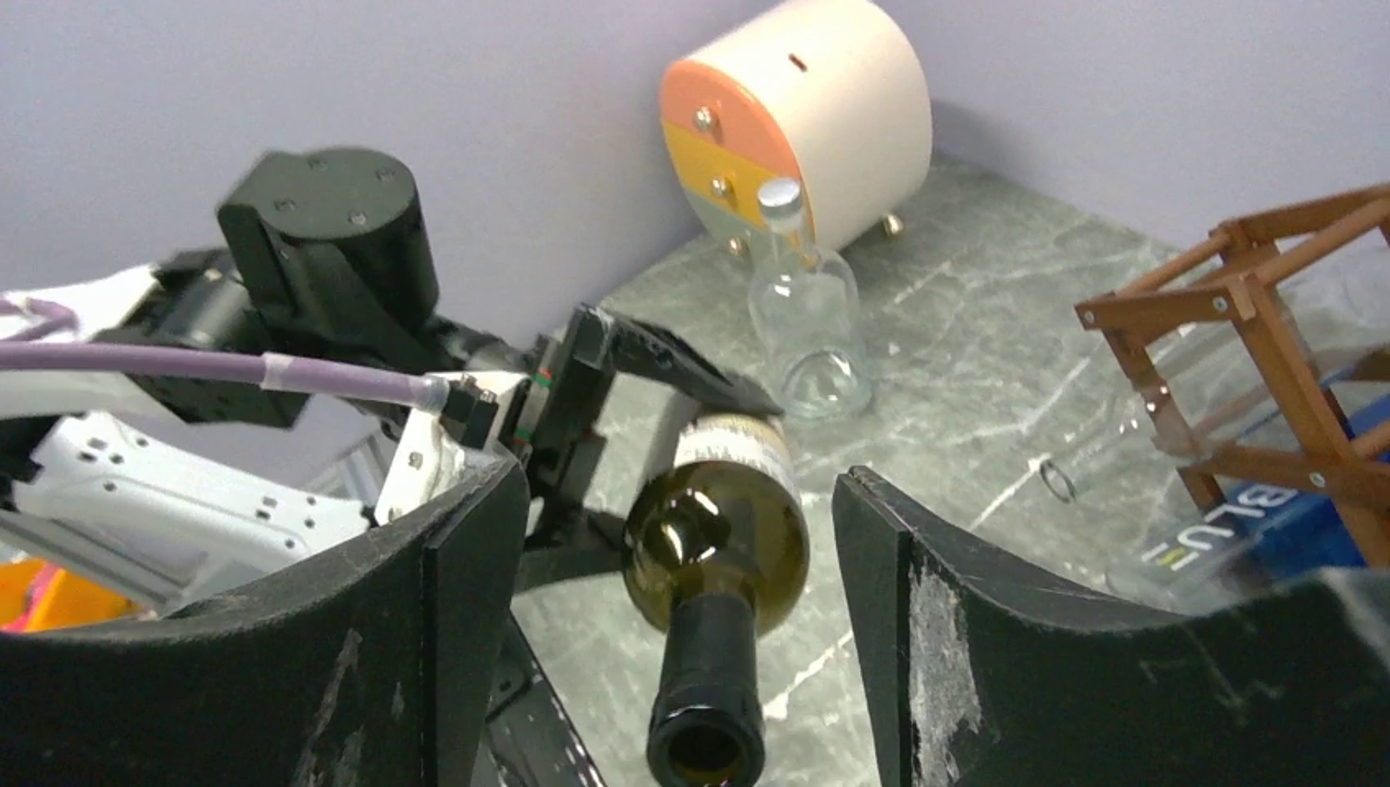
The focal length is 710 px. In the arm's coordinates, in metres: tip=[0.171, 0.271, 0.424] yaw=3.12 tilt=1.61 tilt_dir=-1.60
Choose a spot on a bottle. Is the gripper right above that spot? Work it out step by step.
Bottle: pixel (804, 294)
Where the gripper would land: (758, 635)
Gap right in the picture ≈ 0.016 m
Gap up in the picture ≈ 0.360 m
Picture right, in the arm's axes = (cos(yaw), sin(yaw)) = (cos(3.12), sin(3.12)) = (-1.000, 0.022)
Picture up, in the arm's axes = (-sin(yaw), cos(yaw)) = (-0.022, -1.000)
Move = gap right * picture right + gap up * picture up = 0.016 * (-1.000, 0.022) + 0.360 * (-0.022, -1.000) = (-0.024, -0.360) m
Goal = tip + move = (0.171, 0.271) + (-0.024, -0.360) = (0.147, -0.089) m
Length of the move = sqrt((-0.024)^2 + (-0.360)^2) = 0.361 m
Lined up (within 0.02 m)? 0.361 >= 0.02, so no
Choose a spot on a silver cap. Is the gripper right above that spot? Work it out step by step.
Silver cap: pixel (779, 192)
Where the gripper would land: (758, 635)
Gap right in the picture ≈ 0.013 m
Gap up in the picture ≈ 0.370 m
Picture right, in the arm's axes = (cos(yaw), sin(yaw)) = (cos(3.12), sin(3.12)) = (-1.000, 0.022)
Picture up, in the arm's axes = (-sin(yaw), cos(yaw)) = (-0.022, -1.000)
Move = gap right * picture right + gap up * picture up = 0.013 * (-1.000, 0.022) + 0.370 * (-0.022, -1.000) = (-0.021, -0.370) m
Goal = tip + move = (0.171, 0.271) + (-0.021, -0.370) = (0.150, -0.099) m
Length of the move = sqrt((-0.021)^2 + (-0.370)^2) = 0.371 m
Lined up (within 0.02 m)? 0.371 >= 0.02, so no
